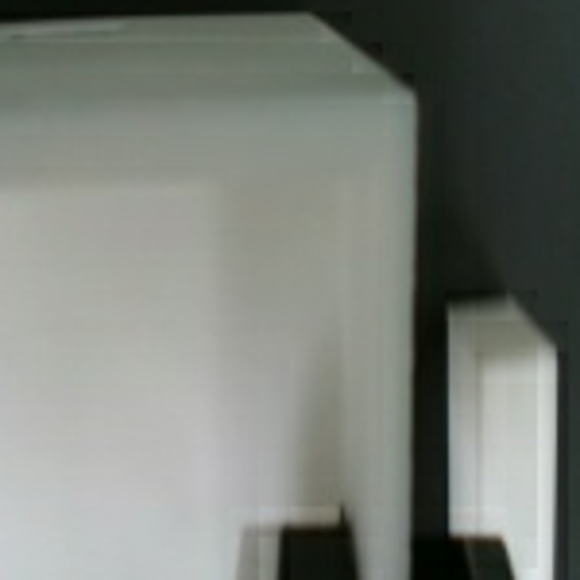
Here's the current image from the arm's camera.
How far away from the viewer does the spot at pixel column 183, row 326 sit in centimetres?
14.2

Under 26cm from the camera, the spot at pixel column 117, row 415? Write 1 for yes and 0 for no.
1

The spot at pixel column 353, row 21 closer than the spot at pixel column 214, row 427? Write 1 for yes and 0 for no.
0

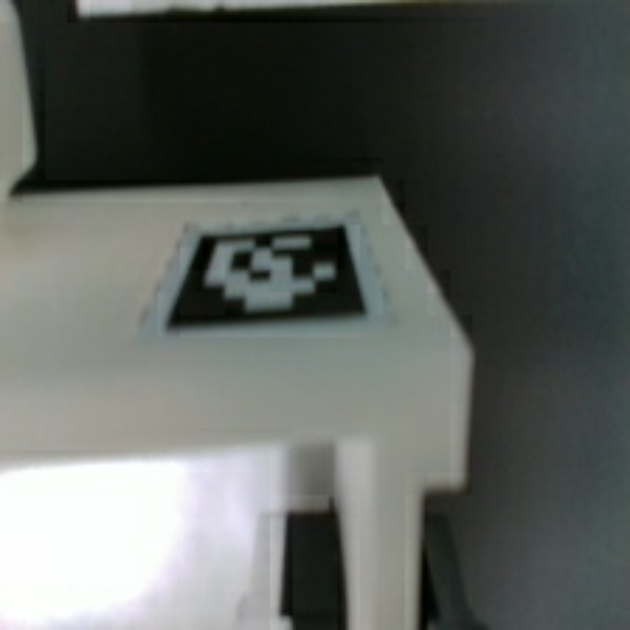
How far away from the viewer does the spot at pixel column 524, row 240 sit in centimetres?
8.3

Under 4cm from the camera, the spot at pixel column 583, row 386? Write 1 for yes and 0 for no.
0

